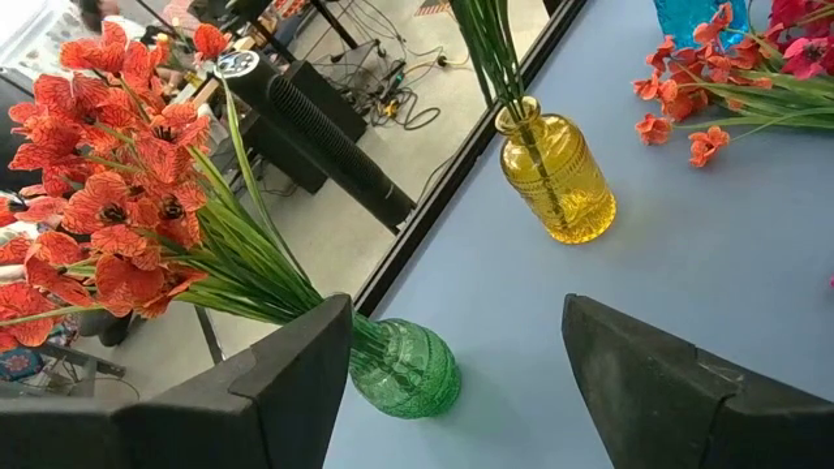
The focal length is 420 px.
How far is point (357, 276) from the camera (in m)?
1.962
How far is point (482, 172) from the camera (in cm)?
48.5
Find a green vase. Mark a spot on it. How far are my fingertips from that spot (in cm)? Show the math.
Where the fingertips would meet: at (460, 312), depth ≈ 11.0 cm
Green vase: at (407, 371), depth ≈ 30.6 cm
Forward = object depth − fingertip depth = 30.6 − 11.0 = 19.6 cm
Right of the fingertips ≈ -2.0 cm
Down from the fingertips ≈ 7.8 cm
Straight-line distance = √(forward² + right² + down²) = √(19.6² + (-2.0)² + 7.8²) = 21.2 cm
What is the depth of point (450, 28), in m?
2.820
